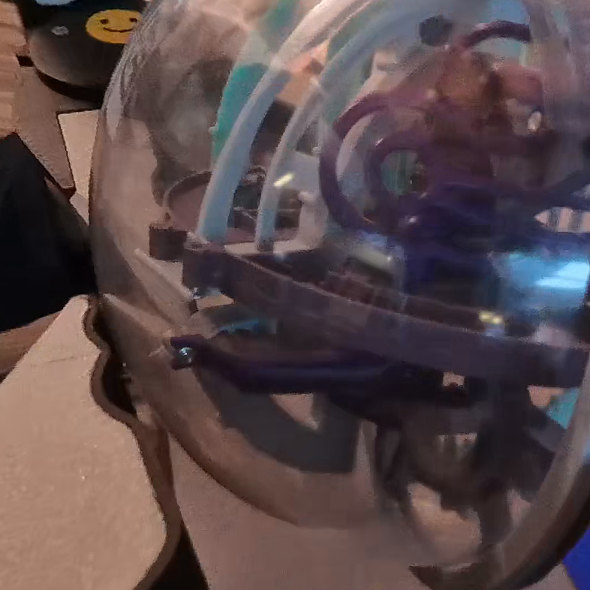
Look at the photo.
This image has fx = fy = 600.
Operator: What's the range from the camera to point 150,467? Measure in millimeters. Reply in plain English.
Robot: Looking through the camera, point 150,467 is about 89 mm away.
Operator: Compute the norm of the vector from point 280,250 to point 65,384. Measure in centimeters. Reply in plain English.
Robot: The distance of point 280,250 from point 65,384 is about 3.9 cm.
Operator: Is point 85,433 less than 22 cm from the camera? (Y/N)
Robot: Y
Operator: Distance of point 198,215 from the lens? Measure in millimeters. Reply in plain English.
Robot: The camera is separated from point 198,215 by 110 mm.
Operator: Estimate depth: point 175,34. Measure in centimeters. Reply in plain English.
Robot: From where the picture was taken, point 175,34 is about 11.8 cm away.
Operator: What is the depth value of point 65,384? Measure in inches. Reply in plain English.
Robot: Seen from the camera, point 65,384 lies at a depth of 4.2 in.
